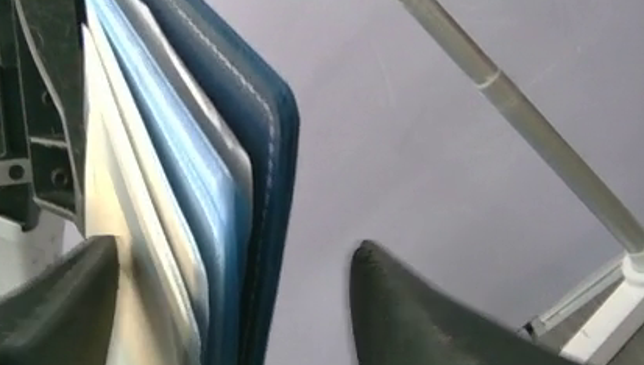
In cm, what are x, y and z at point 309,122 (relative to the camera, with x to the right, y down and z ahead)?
(-1.5, -6.3, 71.5)

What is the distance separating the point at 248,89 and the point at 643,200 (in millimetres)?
742

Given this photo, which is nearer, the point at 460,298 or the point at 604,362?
the point at 604,362

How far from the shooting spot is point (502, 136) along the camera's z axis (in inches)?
28.68

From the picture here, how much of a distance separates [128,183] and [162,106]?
0.068 feet

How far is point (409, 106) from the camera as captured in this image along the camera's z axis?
0.712 meters

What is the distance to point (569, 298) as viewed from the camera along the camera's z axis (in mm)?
752

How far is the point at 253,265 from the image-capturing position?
0.357ft

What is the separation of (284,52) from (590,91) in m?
0.312

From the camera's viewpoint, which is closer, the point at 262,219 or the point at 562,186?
the point at 262,219

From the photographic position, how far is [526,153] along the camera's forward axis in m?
0.736

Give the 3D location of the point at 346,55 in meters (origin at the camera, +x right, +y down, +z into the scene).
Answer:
(0.023, -0.129, 0.690)

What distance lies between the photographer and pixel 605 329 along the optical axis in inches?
24.39

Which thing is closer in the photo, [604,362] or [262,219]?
[262,219]

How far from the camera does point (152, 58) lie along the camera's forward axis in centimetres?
12.7

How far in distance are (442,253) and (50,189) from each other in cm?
59.3

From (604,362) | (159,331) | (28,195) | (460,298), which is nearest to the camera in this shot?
(159,331)

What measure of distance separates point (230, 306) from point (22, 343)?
3.6 cm

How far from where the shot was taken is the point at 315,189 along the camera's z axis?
74.3cm

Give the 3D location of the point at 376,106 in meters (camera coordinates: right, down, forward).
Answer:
(0.054, -0.079, 0.711)

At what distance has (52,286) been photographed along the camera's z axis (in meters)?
0.106

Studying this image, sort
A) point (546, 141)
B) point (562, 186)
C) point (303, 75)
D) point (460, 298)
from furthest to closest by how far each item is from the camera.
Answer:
point (460, 298)
point (562, 186)
point (303, 75)
point (546, 141)

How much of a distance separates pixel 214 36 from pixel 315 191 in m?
0.633
